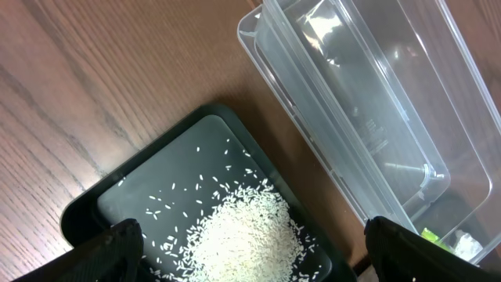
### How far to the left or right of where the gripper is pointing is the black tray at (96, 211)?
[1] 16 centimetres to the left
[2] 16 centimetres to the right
[1]

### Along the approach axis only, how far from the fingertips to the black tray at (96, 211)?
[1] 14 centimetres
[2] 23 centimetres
[1]

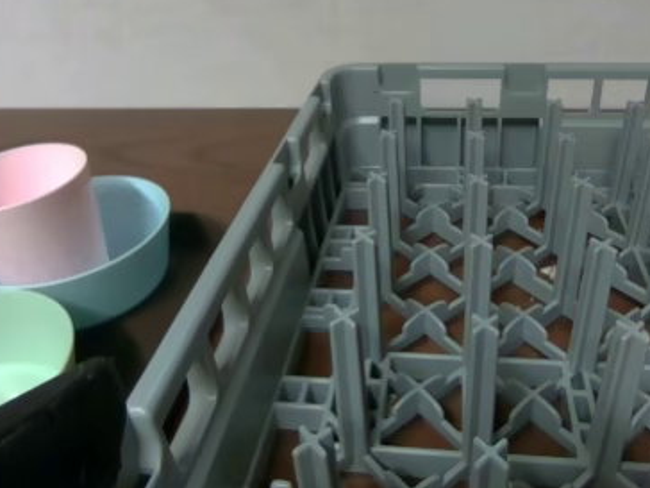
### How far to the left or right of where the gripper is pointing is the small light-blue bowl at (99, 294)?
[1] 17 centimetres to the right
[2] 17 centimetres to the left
[2]

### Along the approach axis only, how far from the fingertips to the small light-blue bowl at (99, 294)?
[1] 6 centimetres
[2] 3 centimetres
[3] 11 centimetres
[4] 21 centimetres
[4]

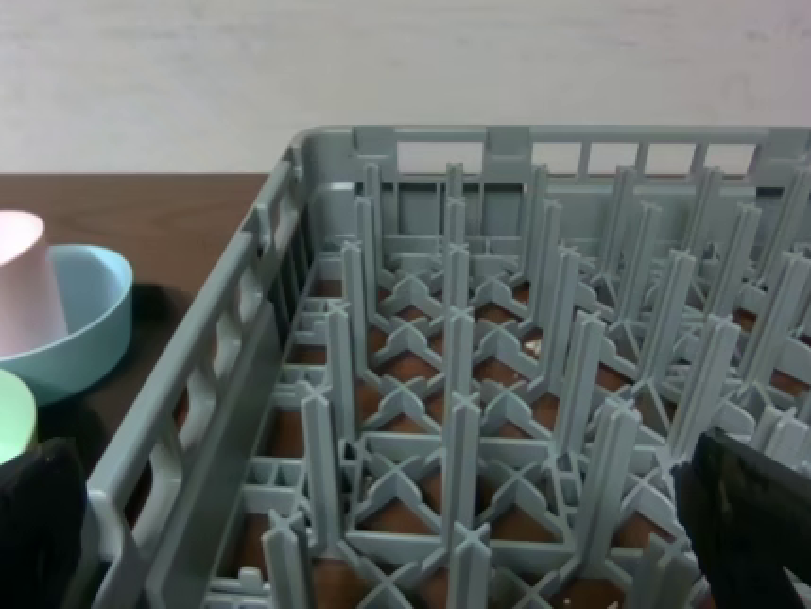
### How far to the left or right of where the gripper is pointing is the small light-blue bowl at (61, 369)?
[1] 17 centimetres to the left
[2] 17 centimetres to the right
[1]

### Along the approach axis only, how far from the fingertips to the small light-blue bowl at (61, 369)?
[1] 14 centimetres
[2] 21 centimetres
[2]

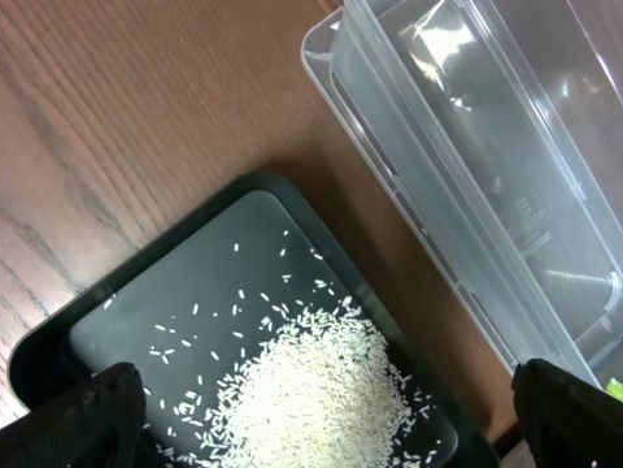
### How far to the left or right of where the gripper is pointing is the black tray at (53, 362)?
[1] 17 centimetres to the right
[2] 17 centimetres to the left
[2]

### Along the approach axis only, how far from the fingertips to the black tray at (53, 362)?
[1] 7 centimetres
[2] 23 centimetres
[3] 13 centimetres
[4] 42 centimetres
[3]

